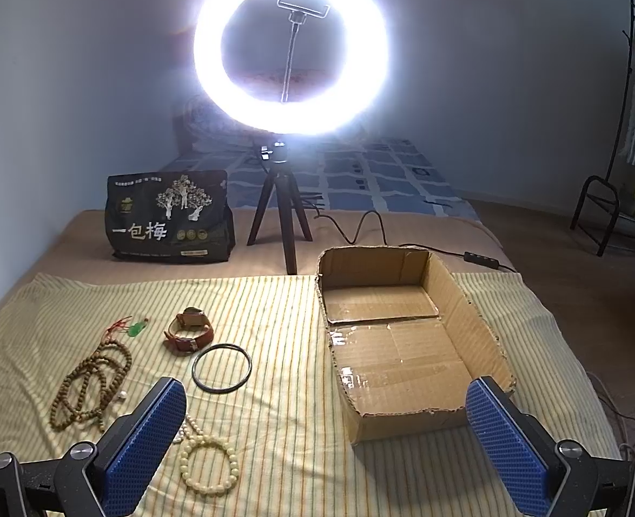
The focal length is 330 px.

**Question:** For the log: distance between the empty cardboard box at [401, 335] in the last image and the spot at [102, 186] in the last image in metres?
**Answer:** 0.851 metres.

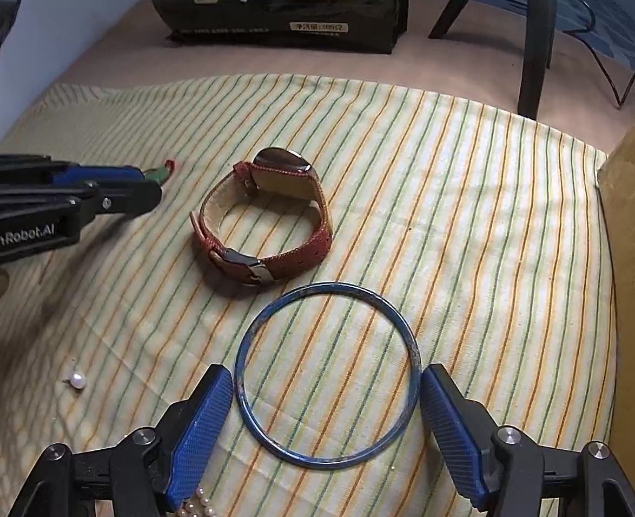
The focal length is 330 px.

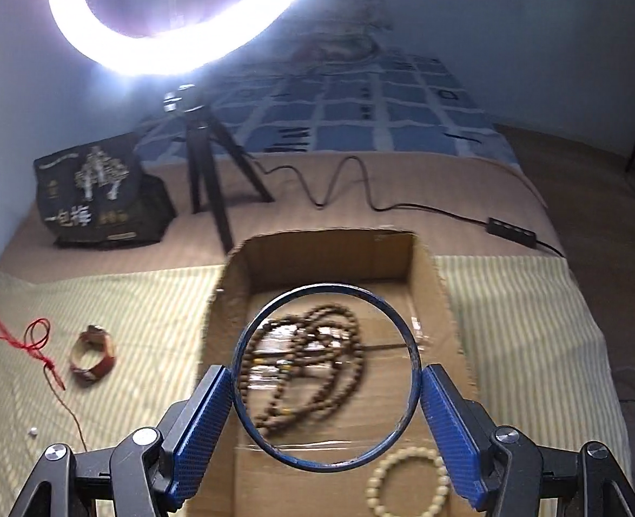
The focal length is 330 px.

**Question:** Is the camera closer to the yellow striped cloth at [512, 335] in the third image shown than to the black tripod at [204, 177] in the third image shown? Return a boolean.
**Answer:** True

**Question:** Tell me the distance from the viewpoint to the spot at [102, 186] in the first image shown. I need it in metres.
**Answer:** 0.773 metres.

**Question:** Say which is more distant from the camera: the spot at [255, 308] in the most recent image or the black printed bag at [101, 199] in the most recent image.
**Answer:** The black printed bag at [101, 199] in the most recent image.

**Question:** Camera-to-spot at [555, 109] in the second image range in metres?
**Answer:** 0.186 metres.

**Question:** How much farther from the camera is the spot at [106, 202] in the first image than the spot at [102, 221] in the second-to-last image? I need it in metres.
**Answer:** 0.340 metres.

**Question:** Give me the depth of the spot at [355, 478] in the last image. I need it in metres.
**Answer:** 0.197 metres.

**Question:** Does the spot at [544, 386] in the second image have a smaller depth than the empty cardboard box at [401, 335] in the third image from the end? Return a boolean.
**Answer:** True

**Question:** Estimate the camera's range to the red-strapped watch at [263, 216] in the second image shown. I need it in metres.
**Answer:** 0.154 metres.

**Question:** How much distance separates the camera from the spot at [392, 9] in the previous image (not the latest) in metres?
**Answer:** 0.188 metres.

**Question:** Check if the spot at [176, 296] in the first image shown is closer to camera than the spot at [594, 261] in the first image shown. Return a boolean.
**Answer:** True

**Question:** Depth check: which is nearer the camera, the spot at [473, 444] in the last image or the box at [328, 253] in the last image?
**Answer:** The spot at [473, 444] in the last image.

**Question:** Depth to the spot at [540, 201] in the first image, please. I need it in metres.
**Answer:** 1.760 metres.

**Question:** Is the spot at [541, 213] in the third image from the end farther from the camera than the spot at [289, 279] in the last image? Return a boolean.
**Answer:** True

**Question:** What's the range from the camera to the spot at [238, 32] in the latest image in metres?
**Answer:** 0.246 metres.

